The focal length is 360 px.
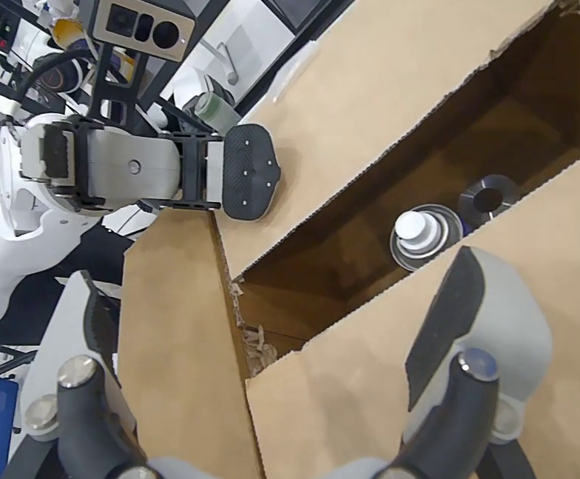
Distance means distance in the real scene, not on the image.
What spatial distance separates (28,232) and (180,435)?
25.8cm

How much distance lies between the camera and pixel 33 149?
16.2cm

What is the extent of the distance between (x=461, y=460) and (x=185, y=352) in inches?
7.52

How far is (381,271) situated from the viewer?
33.0 centimetres

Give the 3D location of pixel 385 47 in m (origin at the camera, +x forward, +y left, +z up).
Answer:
(0.194, -0.051, 0.104)

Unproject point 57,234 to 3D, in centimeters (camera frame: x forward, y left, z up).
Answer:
(33.5, 22.7, 0.1)

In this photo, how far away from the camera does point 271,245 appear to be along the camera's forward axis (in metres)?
0.210

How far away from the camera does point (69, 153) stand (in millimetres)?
176

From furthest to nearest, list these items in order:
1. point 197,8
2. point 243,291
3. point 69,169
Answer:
point 197,8 > point 243,291 > point 69,169

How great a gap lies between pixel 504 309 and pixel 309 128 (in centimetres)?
16.4

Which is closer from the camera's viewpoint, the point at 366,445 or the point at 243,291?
the point at 366,445

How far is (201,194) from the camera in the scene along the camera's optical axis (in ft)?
0.763

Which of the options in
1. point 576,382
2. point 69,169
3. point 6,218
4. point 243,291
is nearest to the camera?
point 576,382

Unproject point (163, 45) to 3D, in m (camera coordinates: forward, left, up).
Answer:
(0.227, 0.084, 0.124)

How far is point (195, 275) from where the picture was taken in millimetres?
245

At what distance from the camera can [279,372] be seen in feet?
0.561

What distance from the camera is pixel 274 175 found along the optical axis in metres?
0.211

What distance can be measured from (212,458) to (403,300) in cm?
12.5

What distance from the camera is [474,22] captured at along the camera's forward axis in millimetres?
160

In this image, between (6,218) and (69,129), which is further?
(6,218)

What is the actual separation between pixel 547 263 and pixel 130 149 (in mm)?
211

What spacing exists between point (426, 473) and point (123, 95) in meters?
0.262

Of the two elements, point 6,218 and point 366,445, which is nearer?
point 366,445
